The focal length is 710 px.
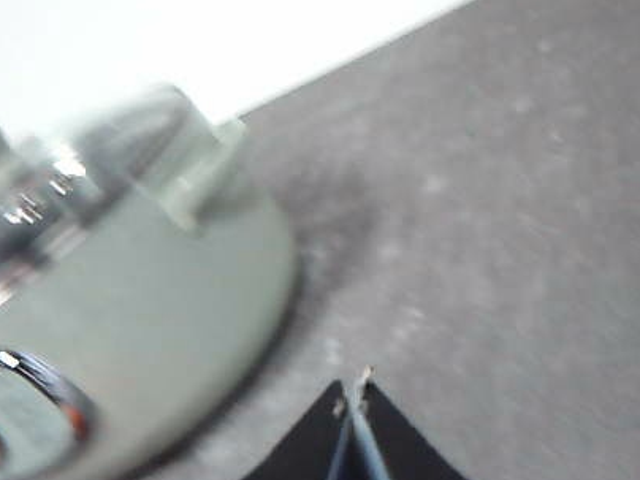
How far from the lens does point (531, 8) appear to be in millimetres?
623

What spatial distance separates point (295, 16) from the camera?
2.608 feet

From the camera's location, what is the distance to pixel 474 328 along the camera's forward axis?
0.348 meters

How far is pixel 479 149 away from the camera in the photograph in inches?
19.03

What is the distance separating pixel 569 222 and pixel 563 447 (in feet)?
0.459

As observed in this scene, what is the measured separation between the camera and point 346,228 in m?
0.502

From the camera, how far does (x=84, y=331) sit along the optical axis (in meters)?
0.346

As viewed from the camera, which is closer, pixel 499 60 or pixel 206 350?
pixel 206 350

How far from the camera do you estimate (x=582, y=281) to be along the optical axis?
1.085 feet

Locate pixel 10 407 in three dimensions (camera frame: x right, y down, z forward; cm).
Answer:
(-14.6, 8.0, 34.5)

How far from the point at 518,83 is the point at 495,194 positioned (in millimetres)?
137

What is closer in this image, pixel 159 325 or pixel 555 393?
pixel 555 393

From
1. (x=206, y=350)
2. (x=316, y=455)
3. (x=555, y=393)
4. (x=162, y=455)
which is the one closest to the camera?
(x=316, y=455)

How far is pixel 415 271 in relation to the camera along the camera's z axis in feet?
1.362

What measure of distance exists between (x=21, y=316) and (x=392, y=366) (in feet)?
0.584

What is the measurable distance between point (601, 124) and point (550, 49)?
137 millimetres

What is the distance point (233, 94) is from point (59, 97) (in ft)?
0.764

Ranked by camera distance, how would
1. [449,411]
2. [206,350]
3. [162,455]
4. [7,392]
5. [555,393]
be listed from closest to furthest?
[555,393]
[449,411]
[7,392]
[206,350]
[162,455]

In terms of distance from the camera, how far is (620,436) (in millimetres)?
258

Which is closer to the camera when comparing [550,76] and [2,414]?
[2,414]

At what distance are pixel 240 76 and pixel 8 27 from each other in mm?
281

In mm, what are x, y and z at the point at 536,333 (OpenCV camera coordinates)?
(99, 43, 322)

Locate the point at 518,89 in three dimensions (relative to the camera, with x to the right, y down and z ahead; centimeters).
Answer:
(14.5, -11.0, 51.8)
